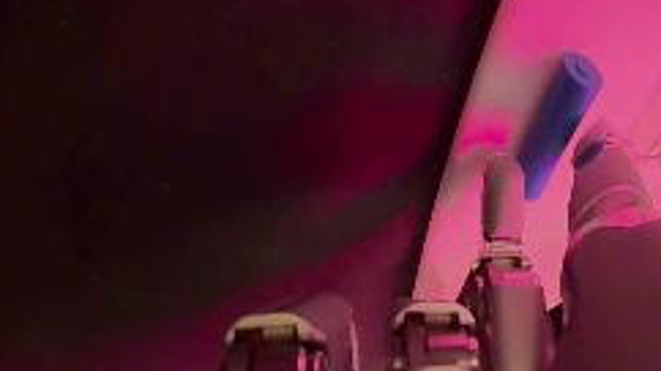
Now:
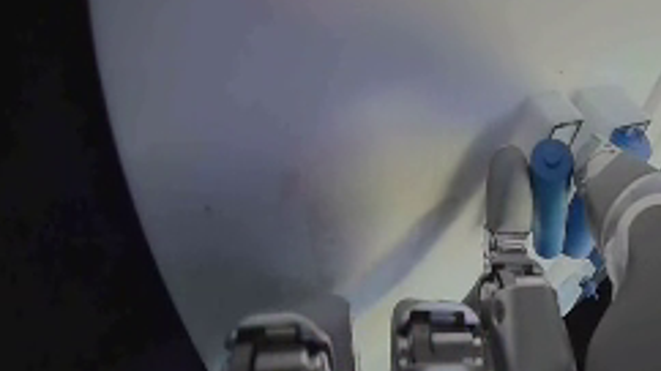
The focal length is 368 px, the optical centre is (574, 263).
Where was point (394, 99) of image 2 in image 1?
[637, 14]
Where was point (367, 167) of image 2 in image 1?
[604, 53]
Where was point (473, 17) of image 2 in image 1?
out of view
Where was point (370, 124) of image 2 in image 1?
[620, 23]
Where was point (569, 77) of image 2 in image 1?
out of view
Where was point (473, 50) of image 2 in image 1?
out of view
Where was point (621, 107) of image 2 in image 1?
out of view
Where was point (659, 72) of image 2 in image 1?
out of view
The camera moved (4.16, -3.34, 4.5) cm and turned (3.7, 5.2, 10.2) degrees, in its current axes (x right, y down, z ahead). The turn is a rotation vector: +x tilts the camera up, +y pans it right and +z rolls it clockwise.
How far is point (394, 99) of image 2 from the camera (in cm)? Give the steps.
Same point in image 1: (637, 14)
Lens distortion: too large to triangulate
Depth ≈ 7.8 cm
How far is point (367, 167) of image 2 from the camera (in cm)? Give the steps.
Same point in image 1: (604, 53)
Lens distortion: too large to triangulate
Depth ≈ 8.4 cm
